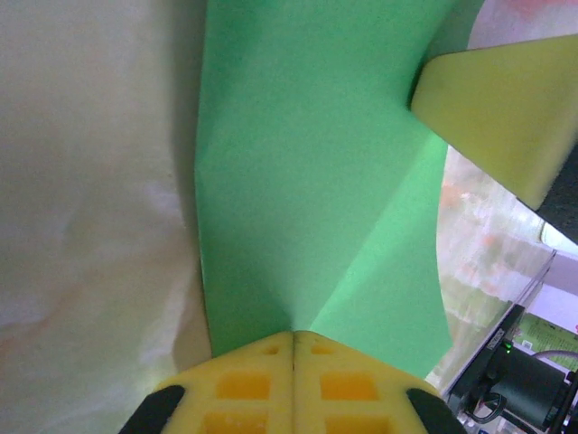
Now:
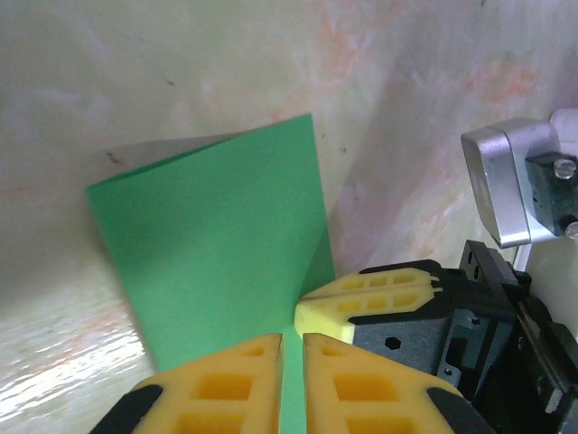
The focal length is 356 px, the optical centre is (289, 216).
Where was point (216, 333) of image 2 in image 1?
[317, 27]
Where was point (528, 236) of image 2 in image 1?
moved
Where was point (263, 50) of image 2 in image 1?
out of view
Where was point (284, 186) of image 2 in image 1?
out of view
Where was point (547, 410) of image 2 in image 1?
moved
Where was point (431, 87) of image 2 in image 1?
out of view
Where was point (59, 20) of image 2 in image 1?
out of view
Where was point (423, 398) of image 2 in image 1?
on the gripper
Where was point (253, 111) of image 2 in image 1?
out of view
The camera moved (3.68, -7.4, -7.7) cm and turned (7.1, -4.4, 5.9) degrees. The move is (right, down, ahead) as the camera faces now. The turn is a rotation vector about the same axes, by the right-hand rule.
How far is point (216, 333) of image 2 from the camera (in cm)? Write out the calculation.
In image 1: (317, 27)
Lens distortion: small
Corrected for the turn = (317, 27) rotated by (-7.1, 4.4, -5.9) degrees = (326, 76)
Shift in y = 76 - 333 = -257 px
Pixels from centre = 76 - 216 = -140 px
Depth = (focal length × move down - pixels from centre × move ahead) / shift = (356 × (-7.4) - (-140) × (-7.7)) / (-257) = (-2634.4 - 1078) / (-257) = -3712.4 / (-257) = 14.4 cm
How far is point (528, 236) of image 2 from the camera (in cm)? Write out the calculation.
In image 1: it moved, so can't triangulate
Depth ≈ 11.8 cm
